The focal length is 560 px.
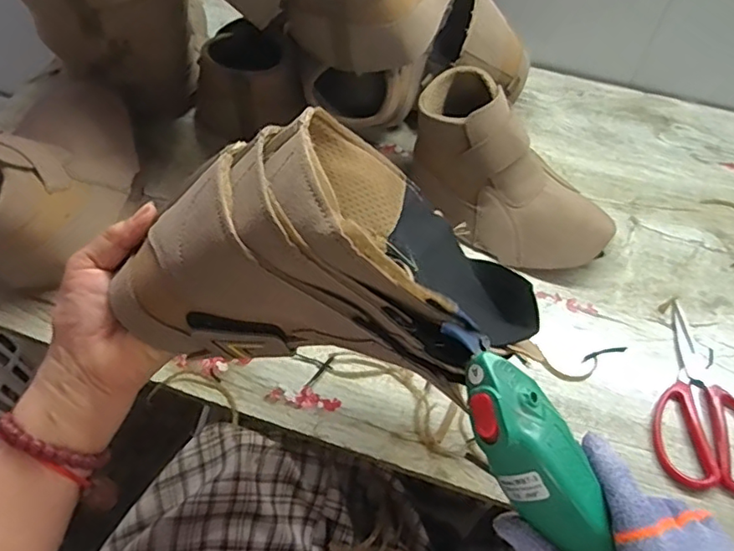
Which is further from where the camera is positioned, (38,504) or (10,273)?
(10,273)

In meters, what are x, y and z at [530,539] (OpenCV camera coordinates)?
(0.086, 0.139, 0.292)

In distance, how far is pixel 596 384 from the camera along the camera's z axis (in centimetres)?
53.4

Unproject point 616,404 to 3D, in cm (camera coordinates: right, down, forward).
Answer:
(23.5, 12.2, 52.0)

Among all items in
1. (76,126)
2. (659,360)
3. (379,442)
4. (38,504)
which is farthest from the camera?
(76,126)

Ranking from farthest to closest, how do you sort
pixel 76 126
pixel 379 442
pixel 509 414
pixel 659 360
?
pixel 76 126 > pixel 659 360 > pixel 379 442 > pixel 509 414

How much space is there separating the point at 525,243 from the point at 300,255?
1.260 feet

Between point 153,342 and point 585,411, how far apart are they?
1.267 feet

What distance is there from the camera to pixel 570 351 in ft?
1.82

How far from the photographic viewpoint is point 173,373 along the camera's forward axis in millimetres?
521

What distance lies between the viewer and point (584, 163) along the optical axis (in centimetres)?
70.5

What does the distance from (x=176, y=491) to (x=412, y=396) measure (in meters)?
0.22

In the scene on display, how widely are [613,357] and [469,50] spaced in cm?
37.7

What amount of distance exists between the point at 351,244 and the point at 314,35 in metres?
0.37

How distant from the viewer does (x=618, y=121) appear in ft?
2.48

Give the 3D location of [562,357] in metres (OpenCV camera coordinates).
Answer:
(0.194, 0.082, 0.551)

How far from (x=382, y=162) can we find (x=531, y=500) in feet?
0.83

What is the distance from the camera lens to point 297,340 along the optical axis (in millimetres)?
350

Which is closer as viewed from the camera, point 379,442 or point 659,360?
point 379,442

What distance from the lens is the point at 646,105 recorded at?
30.48 inches

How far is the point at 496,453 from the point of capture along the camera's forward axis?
11.12 inches

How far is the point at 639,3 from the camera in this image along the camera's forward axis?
737 millimetres

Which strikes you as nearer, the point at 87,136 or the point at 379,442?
the point at 379,442
